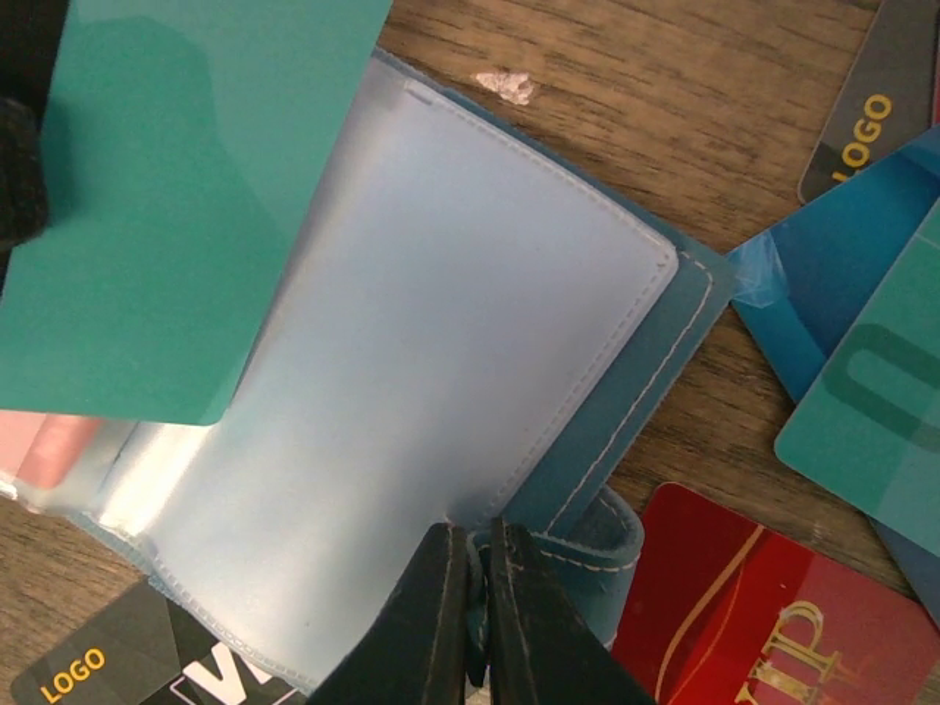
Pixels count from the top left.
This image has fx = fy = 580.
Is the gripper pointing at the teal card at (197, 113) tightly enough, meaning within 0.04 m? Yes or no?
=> No
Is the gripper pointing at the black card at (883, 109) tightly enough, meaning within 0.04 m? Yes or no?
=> No
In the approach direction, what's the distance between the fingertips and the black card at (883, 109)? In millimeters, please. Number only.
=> 31
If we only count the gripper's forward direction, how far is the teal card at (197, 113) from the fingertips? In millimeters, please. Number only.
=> 9
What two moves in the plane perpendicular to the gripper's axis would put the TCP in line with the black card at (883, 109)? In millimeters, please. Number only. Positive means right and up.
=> [66, 68]
